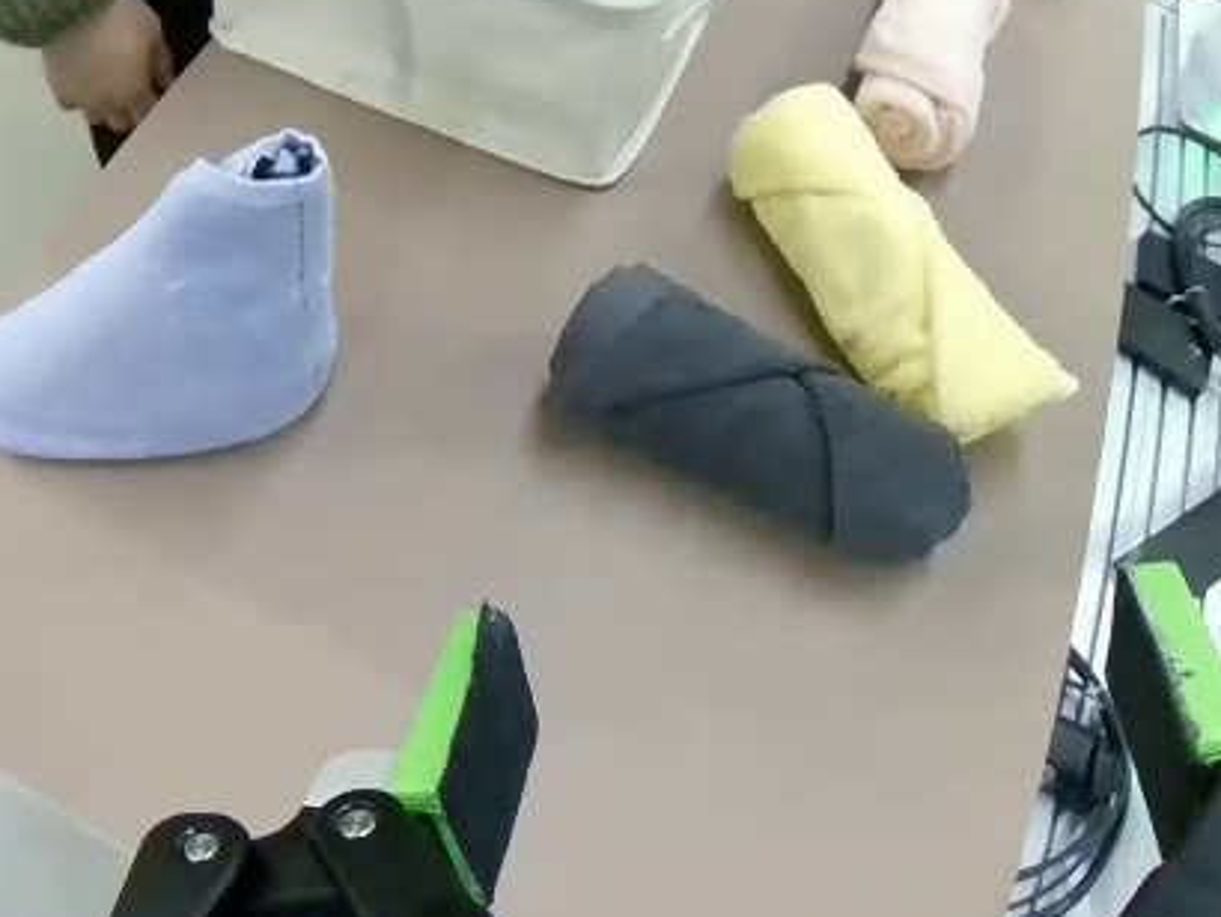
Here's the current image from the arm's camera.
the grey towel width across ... 0.072 m.
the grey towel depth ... 0.484 m.
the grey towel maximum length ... 0.204 m.
